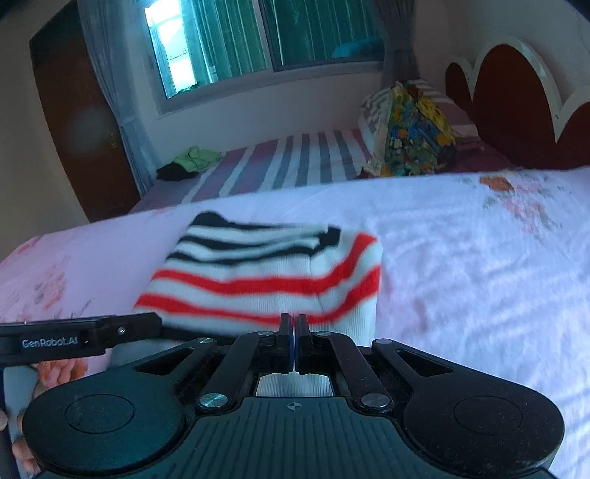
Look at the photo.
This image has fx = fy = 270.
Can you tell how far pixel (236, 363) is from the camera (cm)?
7.4 cm.

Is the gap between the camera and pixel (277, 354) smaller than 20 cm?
Yes.

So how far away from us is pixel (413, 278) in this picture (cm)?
25.7 cm.

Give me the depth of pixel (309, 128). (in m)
1.713 m.

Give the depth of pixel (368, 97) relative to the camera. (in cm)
144.4 cm.

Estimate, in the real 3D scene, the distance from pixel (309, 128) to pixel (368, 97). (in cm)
46.2 cm.

